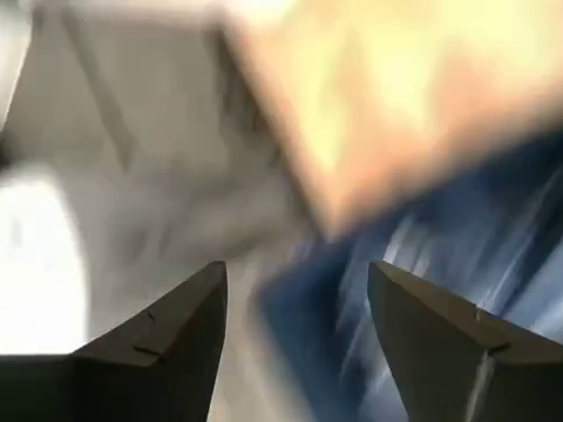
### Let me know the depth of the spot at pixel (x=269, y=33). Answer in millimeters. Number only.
361

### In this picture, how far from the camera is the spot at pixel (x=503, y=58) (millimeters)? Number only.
256

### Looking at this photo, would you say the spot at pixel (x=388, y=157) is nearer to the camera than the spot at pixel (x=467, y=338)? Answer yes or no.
no

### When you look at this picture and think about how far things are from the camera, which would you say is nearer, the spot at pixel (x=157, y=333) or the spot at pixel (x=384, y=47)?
spot at pixel (x=157, y=333)

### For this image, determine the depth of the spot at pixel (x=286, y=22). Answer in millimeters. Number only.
346

